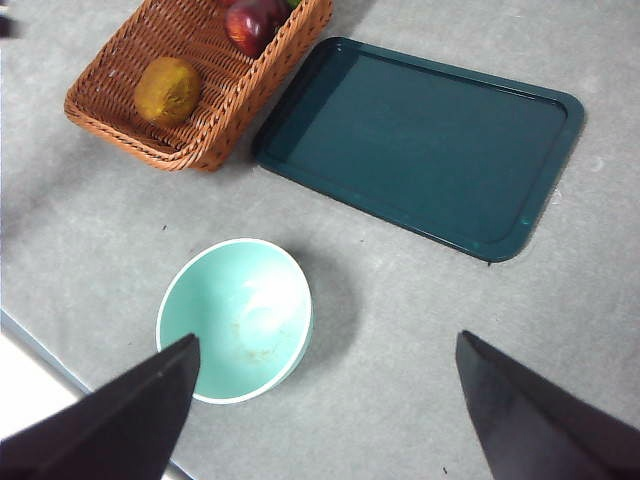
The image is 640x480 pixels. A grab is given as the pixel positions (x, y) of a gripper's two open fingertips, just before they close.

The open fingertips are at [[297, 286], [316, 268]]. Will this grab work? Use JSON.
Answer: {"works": true}

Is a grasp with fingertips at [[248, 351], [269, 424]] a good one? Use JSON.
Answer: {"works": true}

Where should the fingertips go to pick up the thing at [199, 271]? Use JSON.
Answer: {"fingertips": [[239, 427], [251, 354]]}

